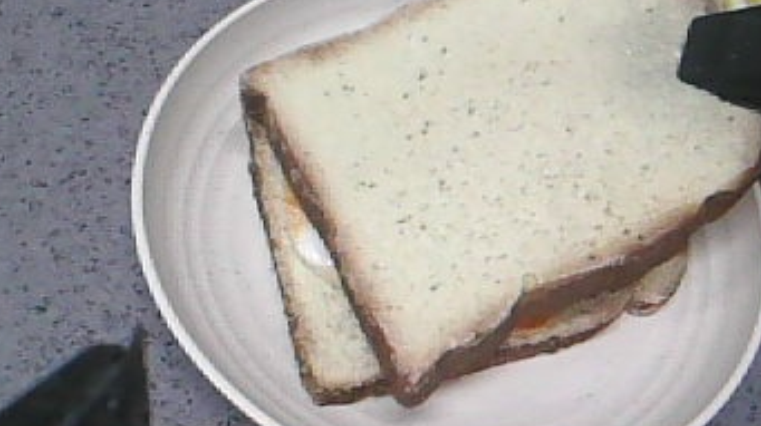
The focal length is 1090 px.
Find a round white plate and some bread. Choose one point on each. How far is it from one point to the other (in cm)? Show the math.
Round white plate: at (561, 424), depth ~ 31.6 cm
Bread: at (496, 152), depth ~ 32.0 cm
Offset across the image ~ 8.1 cm
Depth offset = 32.0 - 31.6 = 0.4 cm
Distance = sqrt(offset across the image**2 + depth offset**2) = sqrt(8.1**2 + 0.4**2) = 8.1 cm
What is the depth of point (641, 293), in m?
0.335
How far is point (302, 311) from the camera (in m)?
0.310
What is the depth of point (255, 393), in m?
0.292
